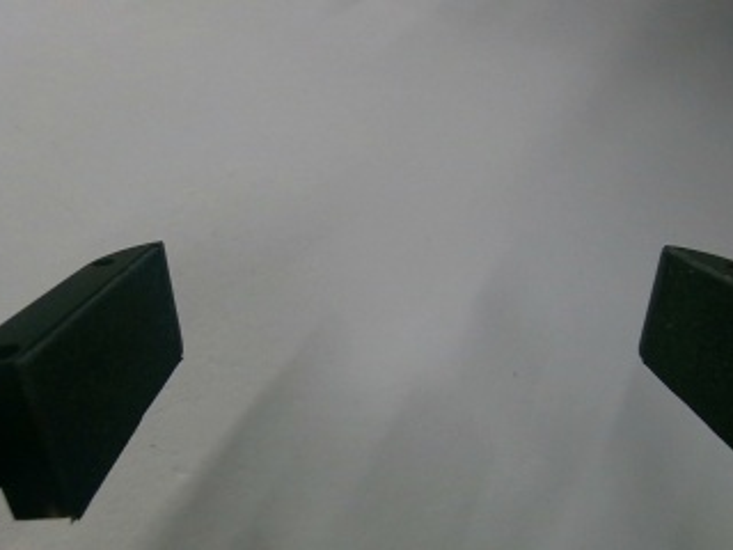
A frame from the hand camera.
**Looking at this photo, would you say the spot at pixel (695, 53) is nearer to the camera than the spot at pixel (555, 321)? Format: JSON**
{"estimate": false}

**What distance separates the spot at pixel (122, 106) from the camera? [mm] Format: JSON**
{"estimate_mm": 190}

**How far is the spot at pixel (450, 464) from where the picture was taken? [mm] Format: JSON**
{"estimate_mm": 118}

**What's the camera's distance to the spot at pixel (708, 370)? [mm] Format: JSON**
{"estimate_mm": 65}

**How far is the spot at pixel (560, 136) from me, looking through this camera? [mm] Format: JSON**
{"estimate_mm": 182}

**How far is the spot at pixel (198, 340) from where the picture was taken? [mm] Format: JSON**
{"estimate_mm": 136}

